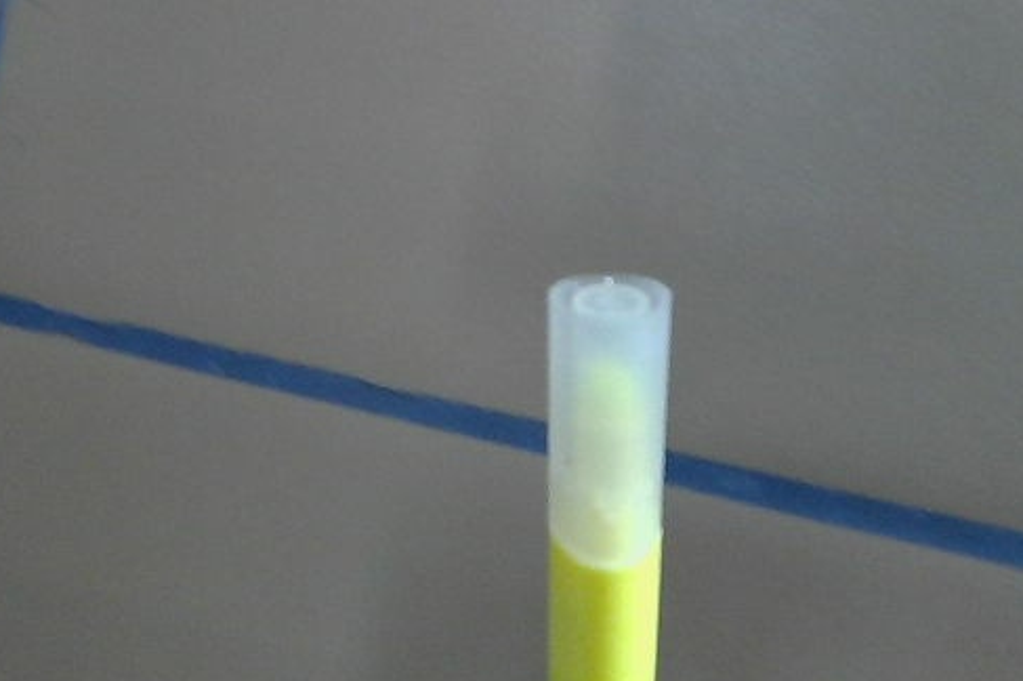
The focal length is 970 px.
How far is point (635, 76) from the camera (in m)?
0.314
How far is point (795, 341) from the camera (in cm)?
29.1
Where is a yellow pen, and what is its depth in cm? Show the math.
Position in the image: (606, 318)
Endpoints: (549, 506), (660, 506)
Size in pixels = 660 - 549 = 111 px
True size ~ 1.6 cm
Depth = focal length * true size / size in pixels = 970 * 1.6 / 111 = 14.0 cm
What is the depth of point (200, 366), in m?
0.318
